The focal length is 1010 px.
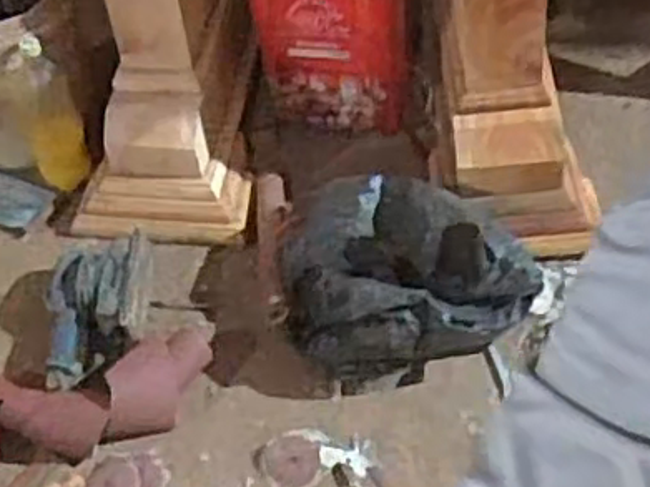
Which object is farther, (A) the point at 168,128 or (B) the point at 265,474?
(A) the point at 168,128

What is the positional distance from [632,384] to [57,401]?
4.109ft

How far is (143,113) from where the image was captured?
168.2 centimetres

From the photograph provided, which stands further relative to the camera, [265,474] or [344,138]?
[344,138]

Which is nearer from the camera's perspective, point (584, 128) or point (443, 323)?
point (443, 323)

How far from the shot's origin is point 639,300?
34.1 cm

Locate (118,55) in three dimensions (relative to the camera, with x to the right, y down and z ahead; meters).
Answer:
(-0.339, -0.310, 1.664)

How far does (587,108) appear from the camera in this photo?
184.8 cm

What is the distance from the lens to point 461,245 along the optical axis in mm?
1443

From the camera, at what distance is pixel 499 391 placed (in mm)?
1480

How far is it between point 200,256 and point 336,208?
0.922 feet

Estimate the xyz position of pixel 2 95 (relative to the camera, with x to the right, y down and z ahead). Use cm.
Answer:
(-52.0, -23.9, 163.8)

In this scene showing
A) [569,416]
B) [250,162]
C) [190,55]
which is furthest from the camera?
[250,162]

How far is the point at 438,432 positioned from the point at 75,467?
52.1 centimetres

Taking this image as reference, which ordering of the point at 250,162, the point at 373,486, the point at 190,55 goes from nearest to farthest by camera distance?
the point at 373,486, the point at 190,55, the point at 250,162

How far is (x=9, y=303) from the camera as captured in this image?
1.638 metres

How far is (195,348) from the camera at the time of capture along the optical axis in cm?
156.2

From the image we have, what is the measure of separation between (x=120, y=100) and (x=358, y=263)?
50.4 centimetres

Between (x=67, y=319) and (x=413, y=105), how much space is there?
70.9 cm

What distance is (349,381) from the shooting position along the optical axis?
1492 mm

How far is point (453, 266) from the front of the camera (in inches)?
56.69

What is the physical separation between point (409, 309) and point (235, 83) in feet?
1.684

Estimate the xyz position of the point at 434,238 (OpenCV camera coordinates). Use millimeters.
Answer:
(165, -8, 1510)
